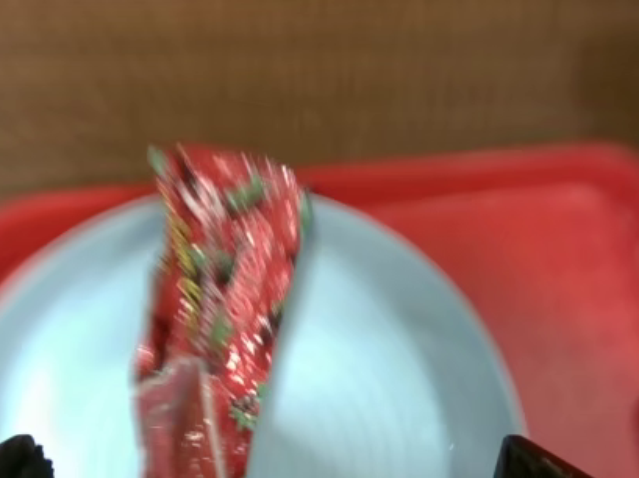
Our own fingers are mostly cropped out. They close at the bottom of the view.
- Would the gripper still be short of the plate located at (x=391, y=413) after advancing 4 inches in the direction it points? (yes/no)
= No
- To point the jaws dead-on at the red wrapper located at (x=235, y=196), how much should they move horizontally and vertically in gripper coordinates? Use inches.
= left: 0.4; up: 1.1
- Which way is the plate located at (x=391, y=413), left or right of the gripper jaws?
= right
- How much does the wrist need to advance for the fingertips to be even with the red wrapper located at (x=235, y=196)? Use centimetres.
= 8.2
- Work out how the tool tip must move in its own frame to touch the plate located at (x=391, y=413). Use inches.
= right: 1.7; down: 1.8; forward: 2.7
